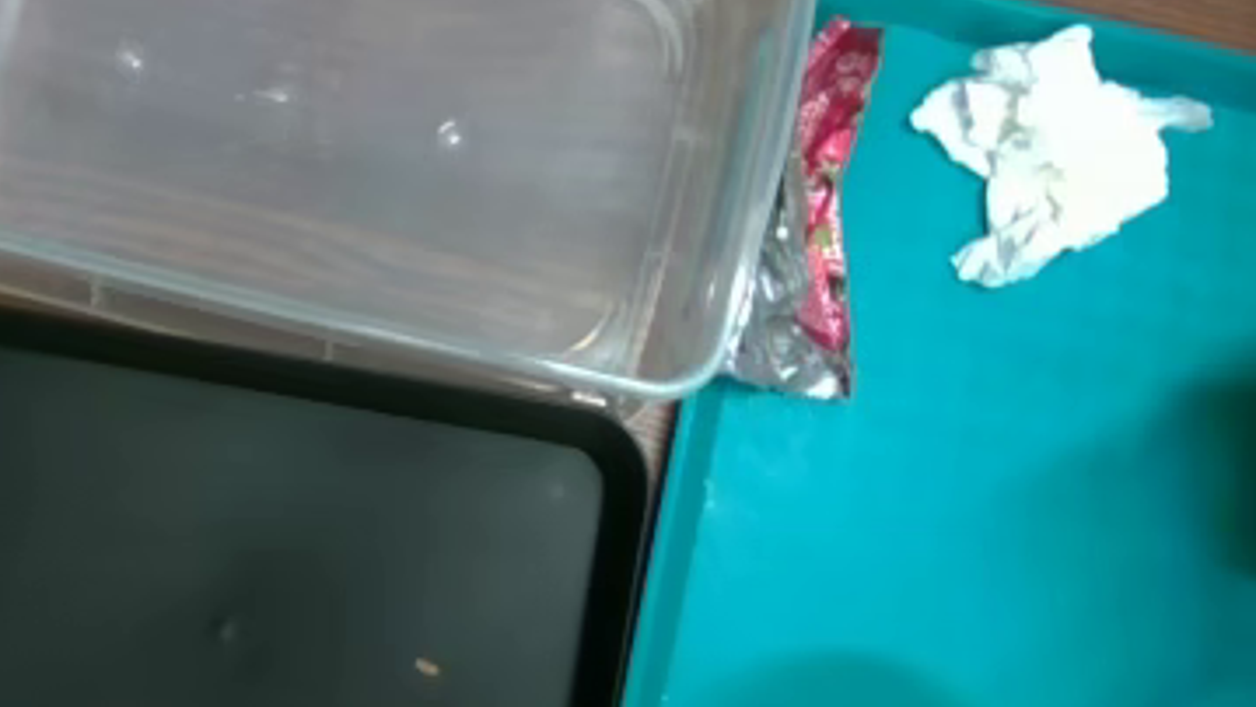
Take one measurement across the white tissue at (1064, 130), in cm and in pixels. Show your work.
True size ≈ 7.4 cm
Endpoints: (1038, 42), (1097, 240)
Size in pixels = sqrt((1097 - 1038)^2 + (240 - 42)^2) = 207 px
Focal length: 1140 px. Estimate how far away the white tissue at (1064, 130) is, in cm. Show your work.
Distance = focal length * true size / size in pixels = 1140 * 7.4 / 207 = 40.8 cm
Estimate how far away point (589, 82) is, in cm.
42.1
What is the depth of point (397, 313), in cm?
40.9
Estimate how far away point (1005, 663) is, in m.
0.41
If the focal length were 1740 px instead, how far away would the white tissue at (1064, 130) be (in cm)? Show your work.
Distance = focal length * true size / size in pixels = 1740 * 7.4 / 207 = 62.2 cm
